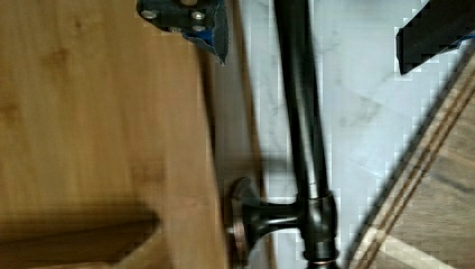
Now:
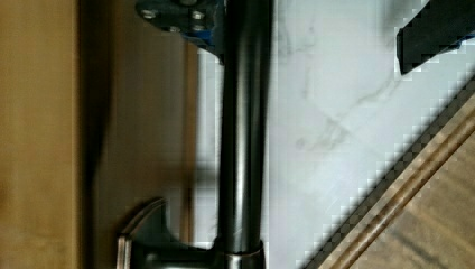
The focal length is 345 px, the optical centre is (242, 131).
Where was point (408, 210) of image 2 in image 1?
[441, 154]
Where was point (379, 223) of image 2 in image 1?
[419, 169]
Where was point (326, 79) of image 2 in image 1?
[354, 66]
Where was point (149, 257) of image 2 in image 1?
[253, 213]
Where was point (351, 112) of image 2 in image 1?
[379, 88]
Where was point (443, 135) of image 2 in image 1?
[456, 89]
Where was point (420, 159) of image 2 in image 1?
[442, 113]
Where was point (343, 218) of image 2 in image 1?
[389, 173]
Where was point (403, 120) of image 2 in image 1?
[422, 86]
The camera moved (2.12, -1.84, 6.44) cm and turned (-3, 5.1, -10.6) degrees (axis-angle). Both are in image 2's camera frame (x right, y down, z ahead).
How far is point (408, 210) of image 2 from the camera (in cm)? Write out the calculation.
Same point in image 1: (441, 154)
Lens distortion: small
Without the rotation = (441, 154) rotated by (3, -5.1, 10.6) degrees = (396, 167)
Shift in y = 167 - 210 = -43 px
Pixels from centre = 167 - 131 = 36 px
Depth = (focal length × move down - pixels from centre × move ahead) / shift = (345 × (-1.84) - 36 × 6.44) / (-43) = (-634.8 - 231.84) / (-43) = -866.64 / (-43) = 20.2 cm
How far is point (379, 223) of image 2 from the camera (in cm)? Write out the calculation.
Same point in image 1: (419, 169)
Lens distortion: small
Without the rotation = (419, 169) rotated by (3, -5.1, 10.6) degrees = (373, 177)
Shift in y = 177 - 223 = -46 px
Pixels from centre = 177 - 131 = 46 px
Depth = (focal length × move down - pixels from centre × move ahead) / shift = (345 × (-1.84) - 46 × 6.44) / (-46) = (-634.8 - 296.24) / (-46) = -931.04 / (-46) = 20.2 cm
